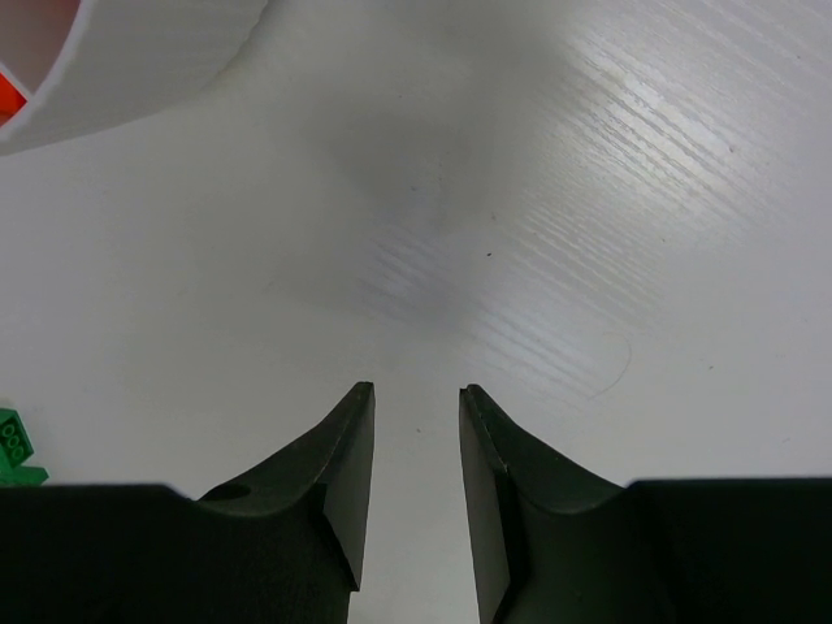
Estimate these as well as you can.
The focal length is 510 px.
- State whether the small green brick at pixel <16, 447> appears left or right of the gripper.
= left
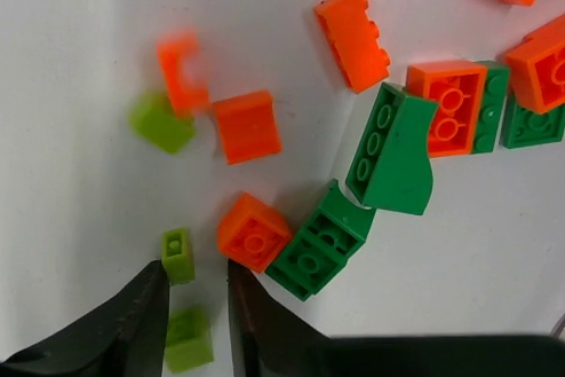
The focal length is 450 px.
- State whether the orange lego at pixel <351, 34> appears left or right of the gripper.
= right
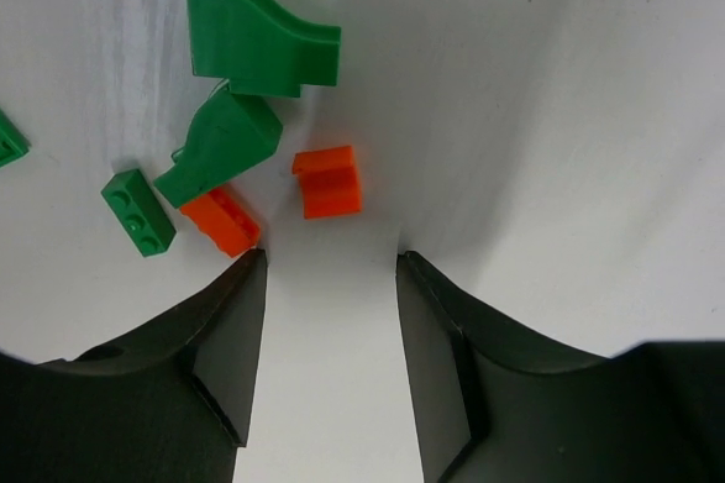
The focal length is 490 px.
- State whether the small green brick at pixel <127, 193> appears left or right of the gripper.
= left
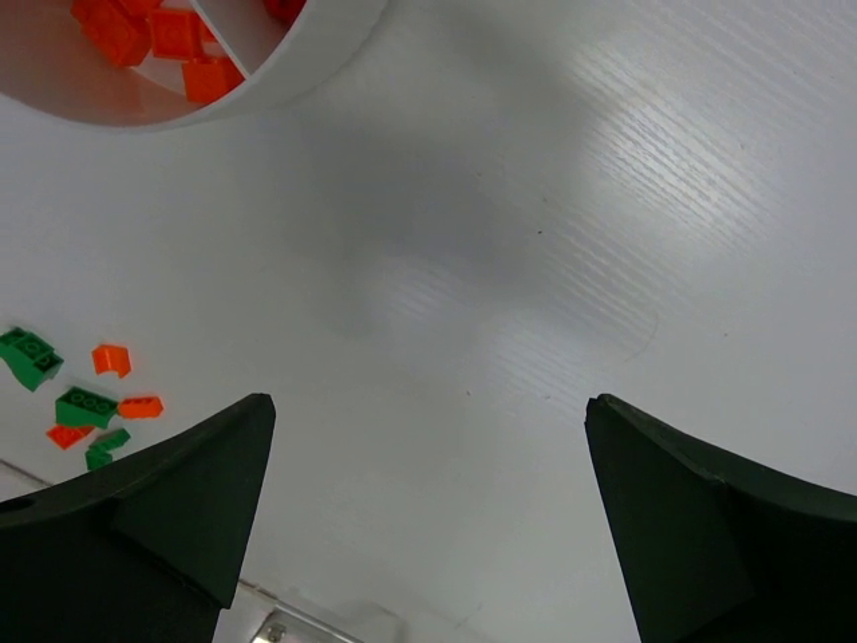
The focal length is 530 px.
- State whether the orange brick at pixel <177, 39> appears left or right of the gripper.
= left
